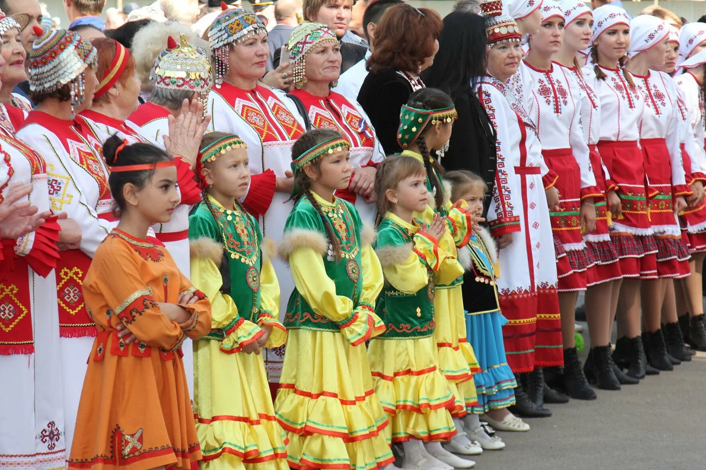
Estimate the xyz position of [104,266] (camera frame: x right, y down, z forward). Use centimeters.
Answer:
(-89, 11, 702)

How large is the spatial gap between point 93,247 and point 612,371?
25.9 ft

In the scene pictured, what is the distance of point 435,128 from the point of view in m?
10.9

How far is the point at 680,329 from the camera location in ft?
57.0

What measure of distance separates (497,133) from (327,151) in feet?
10.5

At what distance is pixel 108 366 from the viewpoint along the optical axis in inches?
276

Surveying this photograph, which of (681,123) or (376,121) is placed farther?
(681,123)

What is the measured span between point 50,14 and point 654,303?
10282 millimetres

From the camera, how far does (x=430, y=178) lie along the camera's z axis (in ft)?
36.3

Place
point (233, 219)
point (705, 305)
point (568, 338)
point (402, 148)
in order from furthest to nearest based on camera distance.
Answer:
point (705, 305) > point (568, 338) > point (402, 148) > point (233, 219)

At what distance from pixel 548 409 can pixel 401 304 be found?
10.2 feet

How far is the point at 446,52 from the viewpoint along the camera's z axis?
1228 cm

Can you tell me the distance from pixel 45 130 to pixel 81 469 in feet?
4.65

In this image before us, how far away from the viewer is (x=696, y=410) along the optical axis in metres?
13.5

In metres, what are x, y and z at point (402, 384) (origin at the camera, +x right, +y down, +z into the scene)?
(0.26, 0.78, 10.18)

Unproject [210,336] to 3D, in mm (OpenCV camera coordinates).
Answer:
(-625, 444, 8609)

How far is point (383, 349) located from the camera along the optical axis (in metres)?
10.4

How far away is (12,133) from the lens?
753cm

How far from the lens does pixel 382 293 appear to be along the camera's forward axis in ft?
34.6

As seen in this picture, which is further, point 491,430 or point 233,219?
point 491,430

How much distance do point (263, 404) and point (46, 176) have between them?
6.23 ft

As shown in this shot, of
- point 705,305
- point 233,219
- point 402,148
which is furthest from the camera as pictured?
point 705,305

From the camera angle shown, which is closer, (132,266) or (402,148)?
(132,266)
